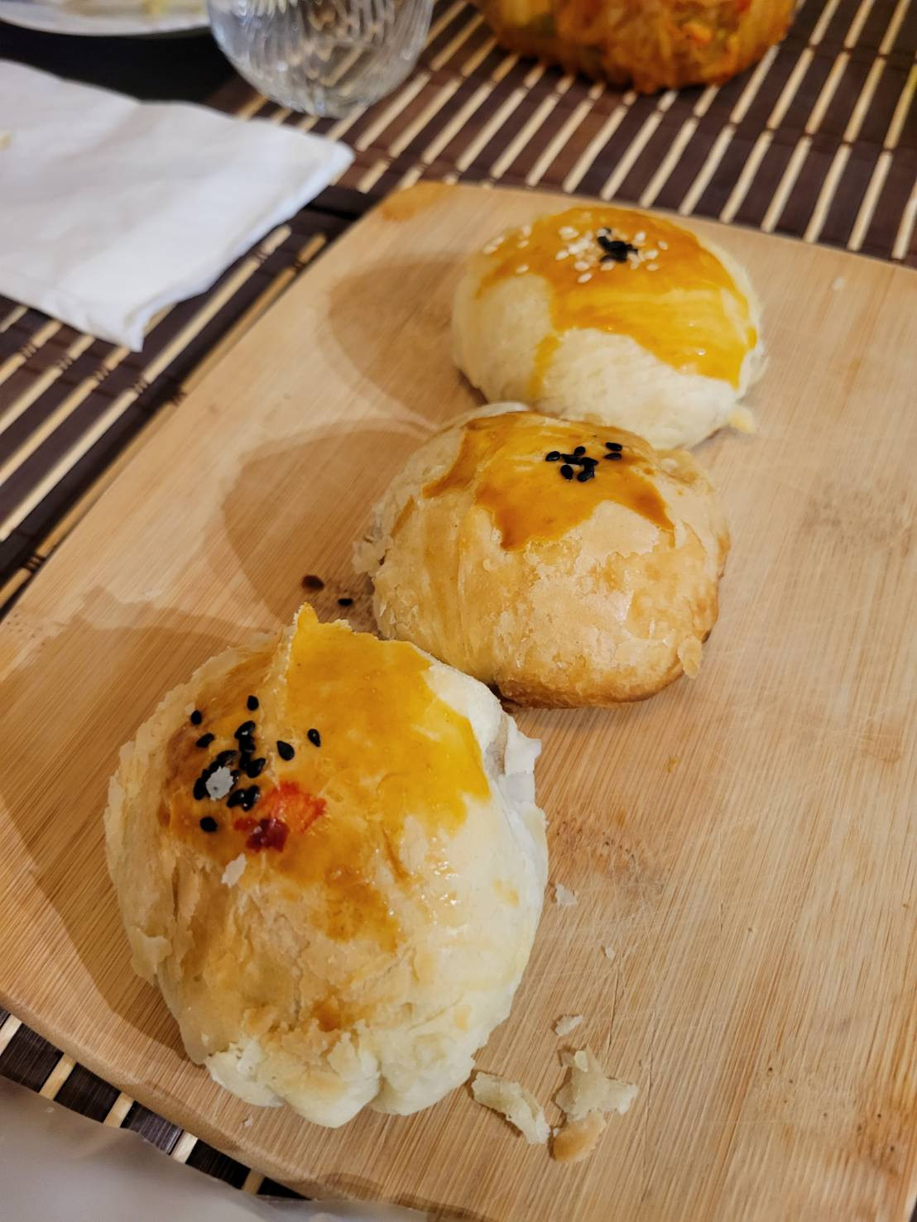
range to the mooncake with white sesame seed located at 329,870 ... 203 millimeters
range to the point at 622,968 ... 228 millimeters
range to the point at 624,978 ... 228 millimeters
